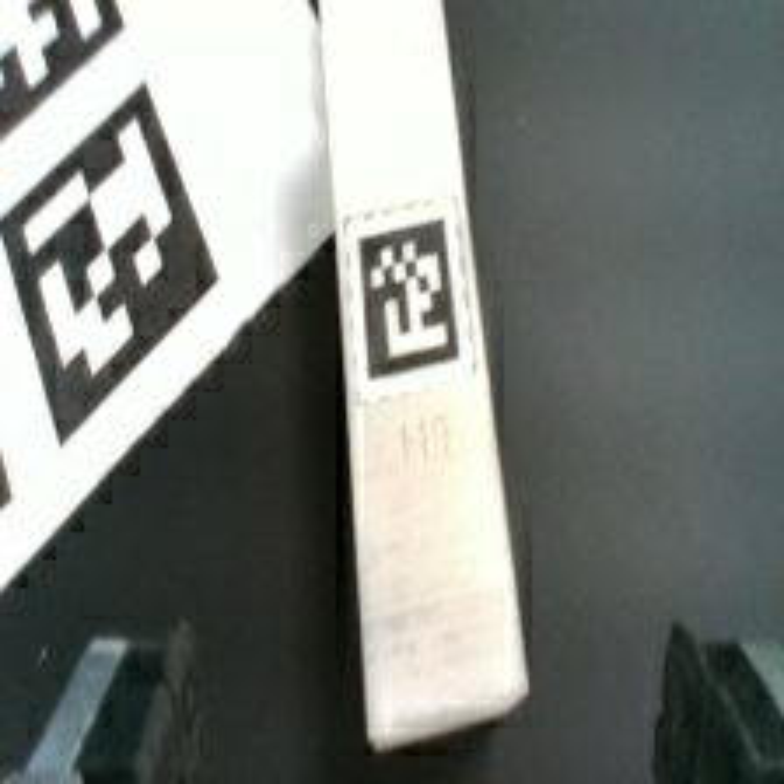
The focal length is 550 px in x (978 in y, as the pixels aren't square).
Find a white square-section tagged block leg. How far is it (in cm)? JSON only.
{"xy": [442, 642], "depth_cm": 10.5}
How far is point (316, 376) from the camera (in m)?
0.149
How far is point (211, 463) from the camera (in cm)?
14.5
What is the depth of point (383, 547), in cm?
10.9
